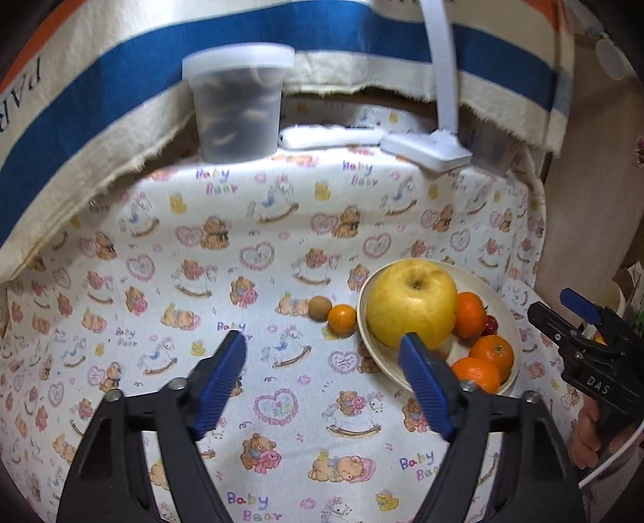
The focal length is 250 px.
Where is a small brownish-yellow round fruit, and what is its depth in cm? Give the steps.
Pixel: (320, 305)
Edge pixels: (315, 320), (323, 296)
Size in the image = √((323 - 315)² + (320 - 296)²) = 25 px
Physical size ≈ 2.5 cm
Depth = focal length · physical size / size in the image = 250 · 2.5 / 25 = 25.0 cm
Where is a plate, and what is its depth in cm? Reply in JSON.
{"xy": [455, 349], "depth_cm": 21.9}
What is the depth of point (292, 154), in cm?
21.7
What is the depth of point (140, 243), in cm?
19.8
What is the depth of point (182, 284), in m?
0.236
